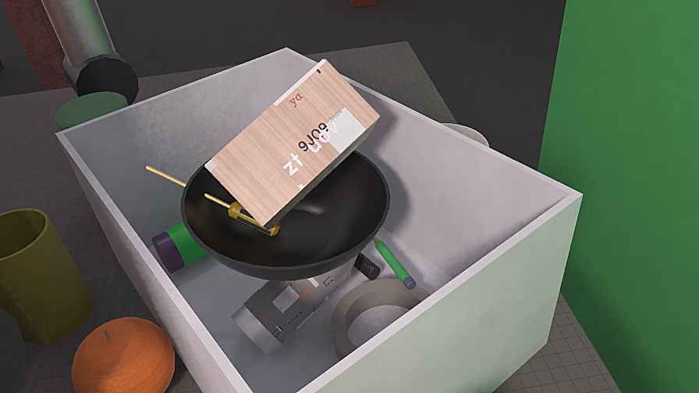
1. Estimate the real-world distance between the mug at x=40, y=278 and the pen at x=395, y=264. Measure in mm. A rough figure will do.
326 mm
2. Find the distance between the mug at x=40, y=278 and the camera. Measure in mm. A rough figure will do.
482 mm
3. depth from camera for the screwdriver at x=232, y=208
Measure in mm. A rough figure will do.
469 mm
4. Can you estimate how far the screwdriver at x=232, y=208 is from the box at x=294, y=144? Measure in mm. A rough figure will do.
102 mm
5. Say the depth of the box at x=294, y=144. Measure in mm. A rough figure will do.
403 mm
